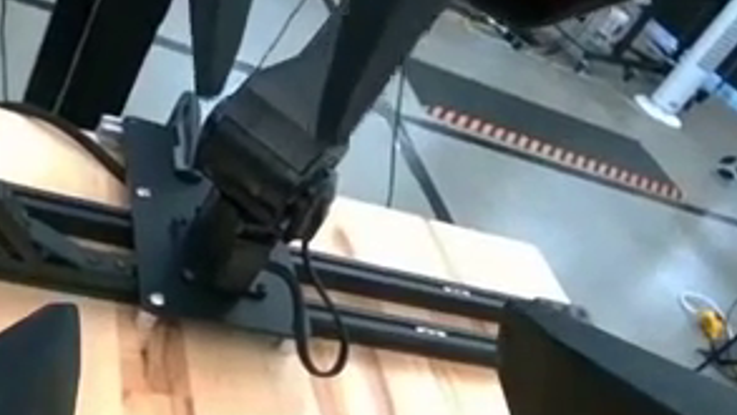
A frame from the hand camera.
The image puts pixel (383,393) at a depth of 0.597 metres.
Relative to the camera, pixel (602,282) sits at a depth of 2.876 metres.
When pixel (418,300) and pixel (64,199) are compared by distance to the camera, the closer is pixel (64,199).
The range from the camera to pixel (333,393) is 0.568 metres.
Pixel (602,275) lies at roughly 2.925 metres from the camera.
